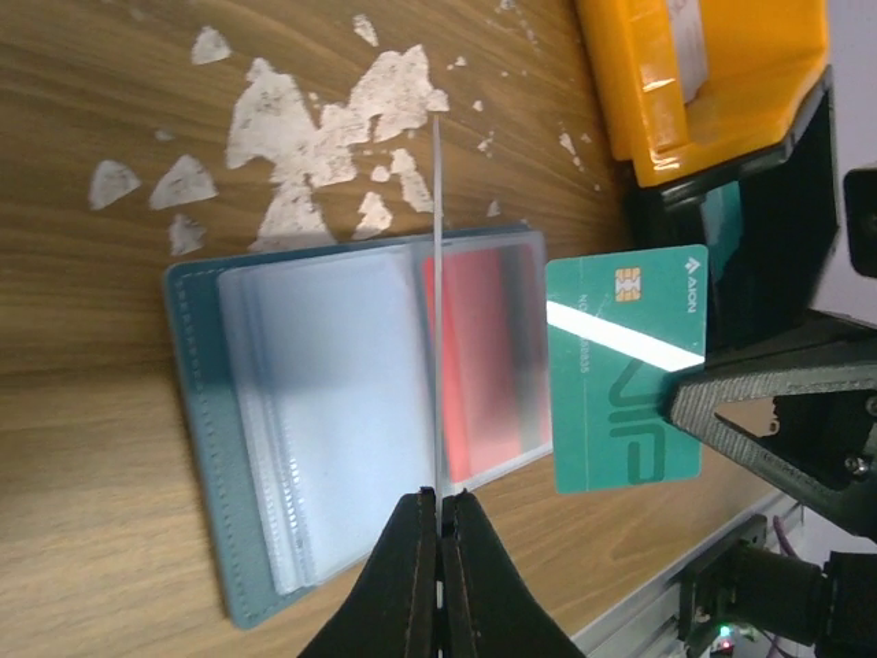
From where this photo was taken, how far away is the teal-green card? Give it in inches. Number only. 6.9
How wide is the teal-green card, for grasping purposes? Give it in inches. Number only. 2.0
